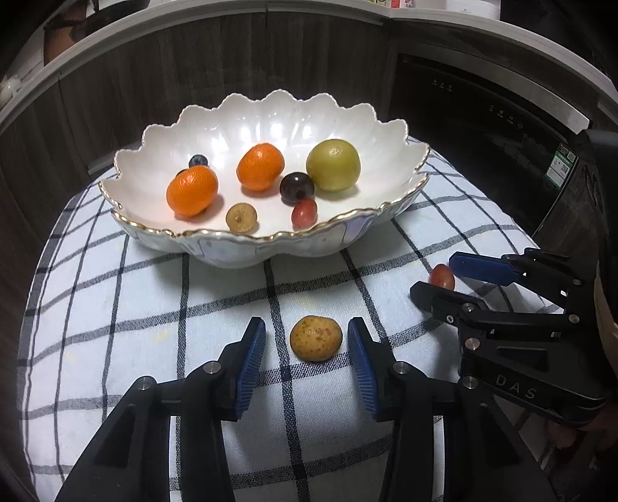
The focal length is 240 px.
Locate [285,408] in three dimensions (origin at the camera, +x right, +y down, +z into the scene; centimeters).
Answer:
(-1.0, 7.5, 10.6)

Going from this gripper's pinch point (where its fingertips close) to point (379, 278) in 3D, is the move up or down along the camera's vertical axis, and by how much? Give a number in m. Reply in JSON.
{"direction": "up", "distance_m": 0.024}

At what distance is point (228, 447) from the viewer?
3.50 inches

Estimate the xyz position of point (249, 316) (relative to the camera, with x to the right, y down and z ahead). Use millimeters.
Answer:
(-35, 33, 141)

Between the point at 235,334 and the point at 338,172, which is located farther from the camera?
the point at 338,172

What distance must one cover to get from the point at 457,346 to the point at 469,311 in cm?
4.7

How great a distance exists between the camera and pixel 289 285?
15.5cm

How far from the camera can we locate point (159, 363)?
114 mm

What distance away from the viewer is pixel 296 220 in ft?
0.559

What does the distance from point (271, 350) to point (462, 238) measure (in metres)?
0.189

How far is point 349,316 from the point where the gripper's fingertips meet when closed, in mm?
29

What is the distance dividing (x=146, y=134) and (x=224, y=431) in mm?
280

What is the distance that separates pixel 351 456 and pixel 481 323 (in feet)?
0.294

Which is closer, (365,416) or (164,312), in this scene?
(365,416)

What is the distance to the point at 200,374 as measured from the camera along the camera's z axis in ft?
0.221

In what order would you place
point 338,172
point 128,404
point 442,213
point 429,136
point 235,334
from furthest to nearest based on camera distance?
point 429,136, point 442,213, point 338,172, point 235,334, point 128,404

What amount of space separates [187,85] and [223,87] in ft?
0.318

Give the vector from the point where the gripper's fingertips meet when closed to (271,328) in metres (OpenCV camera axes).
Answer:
(-0.020, 0.004, 0.005)

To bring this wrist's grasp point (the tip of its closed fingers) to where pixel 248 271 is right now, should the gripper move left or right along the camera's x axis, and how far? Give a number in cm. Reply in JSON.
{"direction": "left", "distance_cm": 4.0}

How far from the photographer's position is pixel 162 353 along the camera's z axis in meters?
0.119

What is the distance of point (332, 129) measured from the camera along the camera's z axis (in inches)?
10.22

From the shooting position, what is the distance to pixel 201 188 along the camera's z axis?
0.166 metres

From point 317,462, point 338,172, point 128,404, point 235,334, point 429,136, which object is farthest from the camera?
point 429,136

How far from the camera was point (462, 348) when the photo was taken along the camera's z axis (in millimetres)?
80

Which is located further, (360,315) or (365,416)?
(360,315)

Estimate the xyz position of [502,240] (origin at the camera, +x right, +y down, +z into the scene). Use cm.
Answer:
(20.2, -2.3, 18.2)

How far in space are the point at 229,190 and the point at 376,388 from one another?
20.5cm
